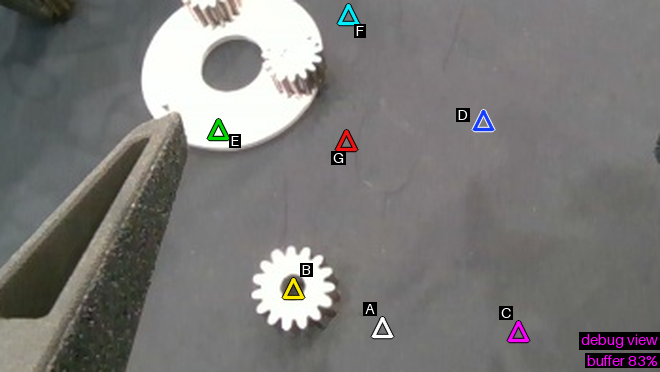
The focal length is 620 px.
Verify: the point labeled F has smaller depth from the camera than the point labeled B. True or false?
False
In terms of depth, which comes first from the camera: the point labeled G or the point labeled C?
The point labeled C
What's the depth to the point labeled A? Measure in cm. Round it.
About 39 cm
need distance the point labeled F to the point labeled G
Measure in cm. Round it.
About 11 cm
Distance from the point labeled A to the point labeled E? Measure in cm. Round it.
About 18 cm
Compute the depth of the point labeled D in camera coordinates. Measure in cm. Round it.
About 43 cm
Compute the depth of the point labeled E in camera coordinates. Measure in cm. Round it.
About 45 cm
